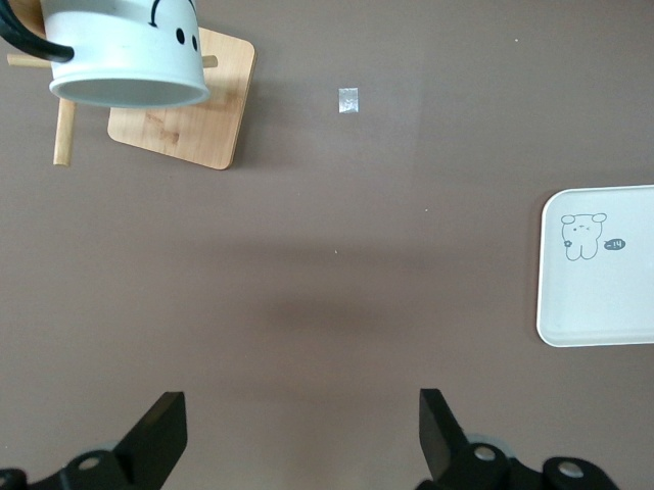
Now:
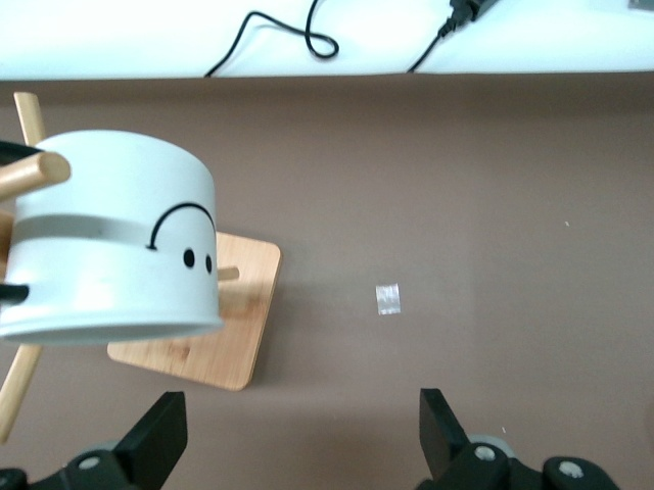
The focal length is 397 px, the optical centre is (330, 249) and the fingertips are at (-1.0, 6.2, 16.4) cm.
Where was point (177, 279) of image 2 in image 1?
[173, 51]
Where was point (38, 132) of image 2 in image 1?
out of view
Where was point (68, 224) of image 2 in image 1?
[89, 0]
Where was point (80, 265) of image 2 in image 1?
[104, 33]
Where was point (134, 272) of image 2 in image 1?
[142, 41]
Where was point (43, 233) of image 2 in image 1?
[71, 6]
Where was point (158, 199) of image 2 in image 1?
out of view
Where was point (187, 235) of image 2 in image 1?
[177, 17]
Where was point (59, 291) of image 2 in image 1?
[94, 52]
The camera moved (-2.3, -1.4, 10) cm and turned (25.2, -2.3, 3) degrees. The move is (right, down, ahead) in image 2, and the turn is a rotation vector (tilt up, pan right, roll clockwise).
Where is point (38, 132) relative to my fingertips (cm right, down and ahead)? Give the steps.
Same point in image 1: out of view, so can't triangulate
Depth ≈ 20.6 cm
Right of the camera ≈ -15.3 cm
Down from the camera ≈ -6.2 cm
From the fingertips = (right, down, depth) - fingertips = (-15.3, -6.2, 20.6) - (-1.0, 6.2, 16.4) = (-14.3, -12.4, 4.2) cm
Between the fingers? no
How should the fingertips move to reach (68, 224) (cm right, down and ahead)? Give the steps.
Same point in image 1: (89, 0)
Lens distortion: small
Corrected for the turn = (89, 0) rotated by (-25.2, 2.3, -3) degrees = (136, 214)
Disparity in x = 136 - 68 = 68 px
Pixels from centre = 136 - 330 = -194 px
Depth = (focal length × move right - pixels from centre × move ahead) / disparity = (397 × (-2.3) - (-194) × 10) / 68 = (-913.1 - (-1940)) / 68 = 1026.9 / 68 = 15.1 cm
Right of the camera = (x - centre x) × depth / focal length = (68 - 330) × 15.1 / 397 = -10.0 cm
Down from the camera = (y - centre y) × depth / focal length = (224 - 249) × 15.1 / 397 = -1.0 cm
From the fingertips = (right, down, depth) - fingertips = (-10.0, -1.0, 15.1) - (-1.0, 6.2, 16.4) = (-9.0, -7.2, -1.3) cm
Between the fingers? no
